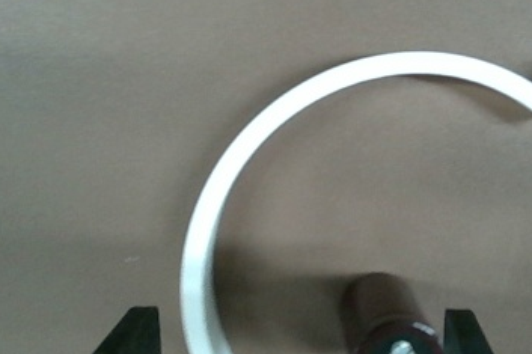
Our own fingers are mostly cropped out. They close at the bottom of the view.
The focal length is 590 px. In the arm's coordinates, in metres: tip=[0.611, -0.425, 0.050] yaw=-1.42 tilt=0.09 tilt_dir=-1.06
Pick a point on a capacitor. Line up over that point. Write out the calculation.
Capacitor: pixel (397, 351)
Going straight down, the gripper lands at: (298, 289)
Offset right in the picture: about 0.028 m
Offset up in the picture: about -0.003 m
Picture right, in the arm's axes = (cos(yaw), sin(yaw)) = (cos(-1.42), sin(-1.42)) = (0.150, -0.989)
Picture up, in the arm's axes = (-sin(yaw), cos(yaw)) = (0.989, 0.150)
Move = offset right * picture right + offset up * picture up = 0.028 * (0.150, -0.989) + (-0.003) * (0.989, 0.150) = (0.001, -0.028) m
Target = tip + move = (0.611, -0.425) + (0.001, -0.028) = (0.612, -0.453) m
Length of the move = sqrt(0.001^2 + (-0.028)^2) = 0.028 m
Lined up before moving (within 0.02 m)? 0.028 >= 0.02, so no
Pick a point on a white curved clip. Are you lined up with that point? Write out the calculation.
White curved clip: pixel (299, 98)
Going straight down, the gripper lands at: (298, 289)
Offset right in the picture: about 0.001 m
Offset up in the picture: about 0.072 m
Picture right, in the arm's axes = (cos(yaw), sin(yaw)) = (cos(-1.42), sin(-1.42)) = (0.150, -0.989)
Picture up, in the arm's axes = (-sin(yaw), cos(yaw)) = (0.989, 0.150)
Move = offset right * picture right + offset up * picture up = 0.001 * (0.150, -0.989) + 0.072 * (0.989, 0.150) = (0.071, 0.010) m
Target = tip + move = (0.611, -0.425) + (0.071, 0.010) = (0.682, -0.415) m
Length of the move = sqrt(0.071^2 + 0.010^2) = 0.072 m
Lined up (within 0.02 m)? 0.072 >= 0.02, so no
